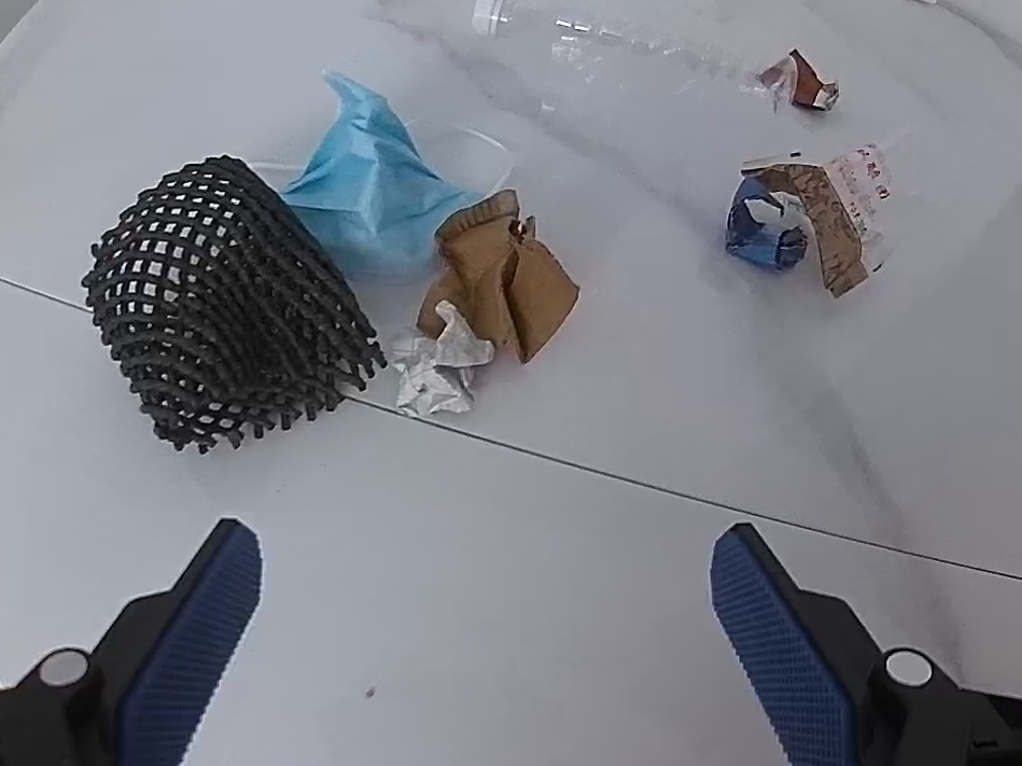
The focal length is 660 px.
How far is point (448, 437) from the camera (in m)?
0.296
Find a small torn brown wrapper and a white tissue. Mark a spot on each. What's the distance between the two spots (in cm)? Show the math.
Small torn brown wrapper: pixel (511, 290), depth ≈ 31.3 cm
White tissue: pixel (433, 367), depth ≈ 28.1 cm
Difference in the image plane ≈ 5.0 cm
Depth difference = 31.3 − 28.1 = 3.2 cm
Total distance = √(difference in the image plane² + depth difference²) = √(5.0² + 3.2²) = 5.9 cm
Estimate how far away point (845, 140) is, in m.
0.442
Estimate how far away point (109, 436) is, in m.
0.280
